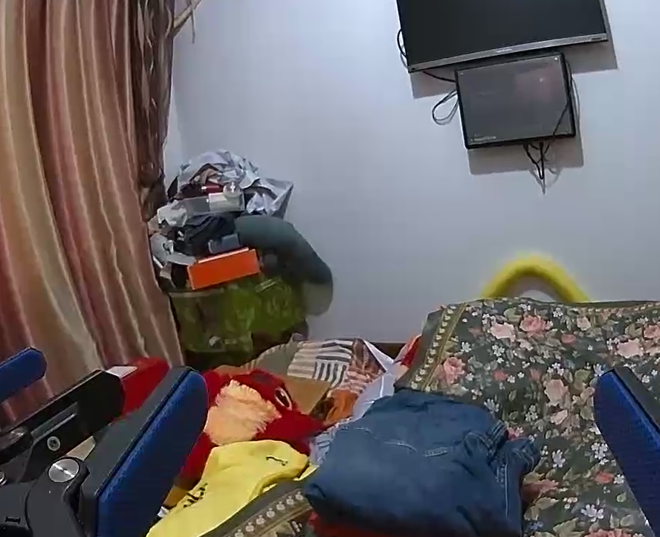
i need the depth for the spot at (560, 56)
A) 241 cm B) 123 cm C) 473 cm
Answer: B
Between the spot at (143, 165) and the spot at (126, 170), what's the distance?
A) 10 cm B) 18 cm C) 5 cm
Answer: B
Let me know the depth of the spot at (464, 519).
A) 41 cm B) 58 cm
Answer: A
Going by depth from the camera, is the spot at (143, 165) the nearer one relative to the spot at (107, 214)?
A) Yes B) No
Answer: B
